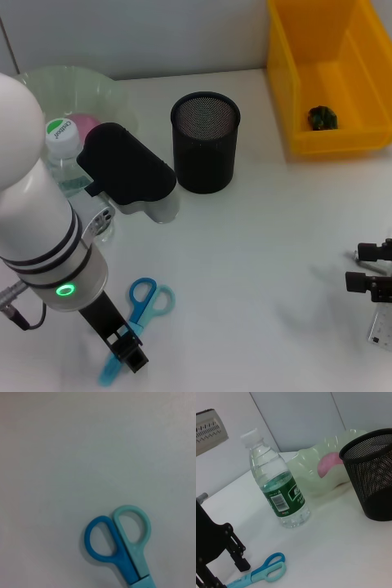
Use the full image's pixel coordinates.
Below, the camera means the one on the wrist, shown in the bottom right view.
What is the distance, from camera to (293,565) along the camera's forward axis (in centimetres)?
37.2

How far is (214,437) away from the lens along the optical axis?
329mm

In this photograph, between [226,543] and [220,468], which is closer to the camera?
[226,543]

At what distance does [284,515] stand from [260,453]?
11.4 cm

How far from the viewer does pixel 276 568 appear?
378 mm

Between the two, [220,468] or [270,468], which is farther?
[220,468]

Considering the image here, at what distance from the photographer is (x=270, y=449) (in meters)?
0.425

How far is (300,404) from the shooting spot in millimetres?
761

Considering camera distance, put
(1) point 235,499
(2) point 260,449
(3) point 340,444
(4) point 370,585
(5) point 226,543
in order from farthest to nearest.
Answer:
(1) point 235,499
(3) point 340,444
(2) point 260,449
(5) point 226,543
(4) point 370,585

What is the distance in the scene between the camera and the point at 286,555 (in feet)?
1.315

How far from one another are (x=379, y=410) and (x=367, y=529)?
0.314 m

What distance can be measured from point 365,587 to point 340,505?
0.629ft

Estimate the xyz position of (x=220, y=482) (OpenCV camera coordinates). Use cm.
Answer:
(-26.0, -2.5, 92.8)

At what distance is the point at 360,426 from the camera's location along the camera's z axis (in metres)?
0.635

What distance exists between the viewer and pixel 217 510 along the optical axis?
74.1cm

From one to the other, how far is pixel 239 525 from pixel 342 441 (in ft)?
1.005

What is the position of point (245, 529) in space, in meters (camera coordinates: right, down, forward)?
(-0.100, 0.083, 0.548)
